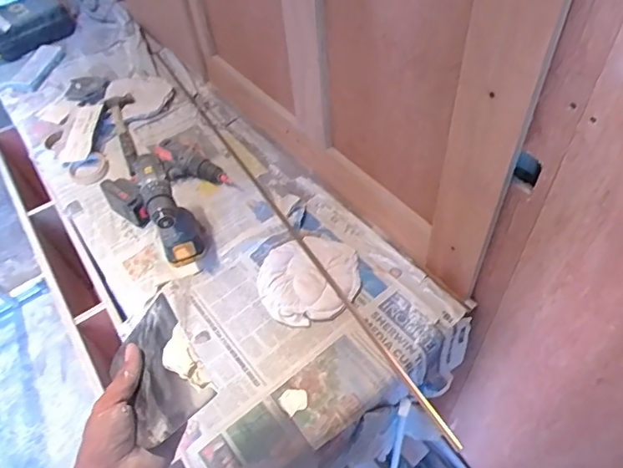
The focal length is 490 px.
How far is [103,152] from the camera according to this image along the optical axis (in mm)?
1272

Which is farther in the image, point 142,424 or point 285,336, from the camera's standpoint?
point 285,336

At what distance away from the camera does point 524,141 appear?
0.628 metres

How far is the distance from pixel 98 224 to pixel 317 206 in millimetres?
510

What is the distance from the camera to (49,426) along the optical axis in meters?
1.572

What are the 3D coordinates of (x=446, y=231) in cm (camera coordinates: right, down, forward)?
(23.1, -0.4, 84.4)

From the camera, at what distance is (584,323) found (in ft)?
2.355

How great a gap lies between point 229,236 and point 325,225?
0.209m

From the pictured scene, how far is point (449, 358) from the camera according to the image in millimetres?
987

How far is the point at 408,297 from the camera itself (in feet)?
3.067

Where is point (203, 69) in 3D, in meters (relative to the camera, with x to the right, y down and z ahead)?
(-0.321, -0.487, 1.461)

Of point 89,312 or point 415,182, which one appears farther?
point 89,312

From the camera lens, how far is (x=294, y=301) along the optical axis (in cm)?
93.2

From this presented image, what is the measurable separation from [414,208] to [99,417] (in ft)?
2.070

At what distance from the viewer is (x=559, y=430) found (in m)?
0.927

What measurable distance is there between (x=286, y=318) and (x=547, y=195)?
493 millimetres

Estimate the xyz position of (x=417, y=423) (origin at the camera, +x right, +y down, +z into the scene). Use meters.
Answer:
(0.227, 0.403, 1.050)

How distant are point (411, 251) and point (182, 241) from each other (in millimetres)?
462

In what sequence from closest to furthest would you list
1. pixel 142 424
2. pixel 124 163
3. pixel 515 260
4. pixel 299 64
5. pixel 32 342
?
pixel 142 424
pixel 515 260
pixel 299 64
pixel 124 163
pixel 32 342

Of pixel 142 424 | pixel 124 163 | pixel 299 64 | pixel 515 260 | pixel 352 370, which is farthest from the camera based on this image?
pixel 124 163

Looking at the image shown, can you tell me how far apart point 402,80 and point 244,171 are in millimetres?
534

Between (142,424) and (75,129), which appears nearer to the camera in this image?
(142,424)

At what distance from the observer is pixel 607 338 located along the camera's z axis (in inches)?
27.32
